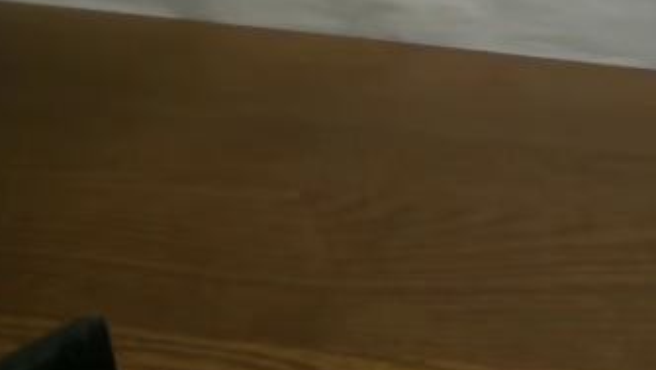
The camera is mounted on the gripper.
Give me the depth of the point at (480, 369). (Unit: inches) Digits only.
12.1
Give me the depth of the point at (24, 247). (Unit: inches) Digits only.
15.0
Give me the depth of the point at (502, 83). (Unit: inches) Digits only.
21.7
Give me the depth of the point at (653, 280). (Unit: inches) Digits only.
13.8
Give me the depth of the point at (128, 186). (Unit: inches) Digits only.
16.7
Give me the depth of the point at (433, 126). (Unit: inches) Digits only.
19.3
